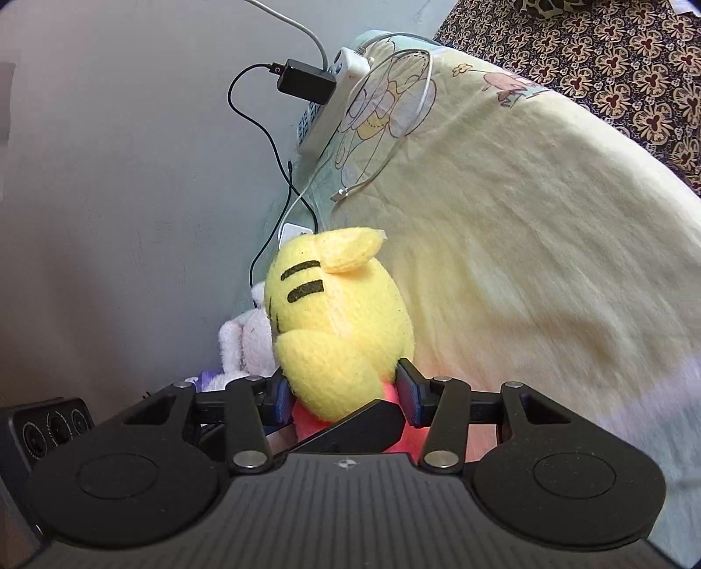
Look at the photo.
For the surface at 311,284 versus the surface at 237,340, the deeper object is the surface at 237,340.
The vector from the surface at 179,179 to the surface at 136,42 has a length of 29.3 cm.
In camera coordinates, the surface at 136,42 has a depth of 34.4 cm.
The photo places the surface at 536,201 at a depth of 13.5 cm.
The estimated depth of the surface at 179,179 from the camera is 55.7 cm.
Measured in 3D, the distance from the surface at 536,201 to the surface at 277,546 is 16.2 cm.
